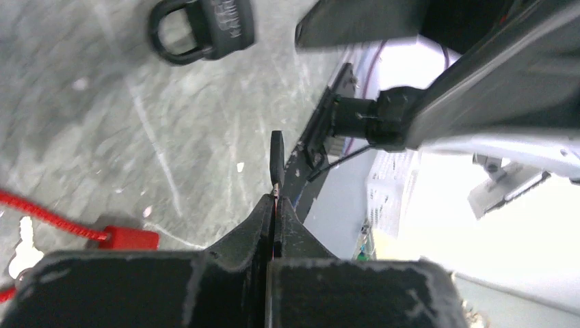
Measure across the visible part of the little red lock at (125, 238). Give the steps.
Physical span: about 3.1 cm
Edge pixels: (108, 237), (158, 240)
Span in the image = sqrt((158 - 108)^2 + (240 - 237)^2) = 50 px
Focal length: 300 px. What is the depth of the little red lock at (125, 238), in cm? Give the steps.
Depth = focal length * physical span / span in the image = 300 * 3.1 / 50 = 18.6 cm
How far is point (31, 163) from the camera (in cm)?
14.9
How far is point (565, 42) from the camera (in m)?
0.085
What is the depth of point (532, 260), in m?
1.601
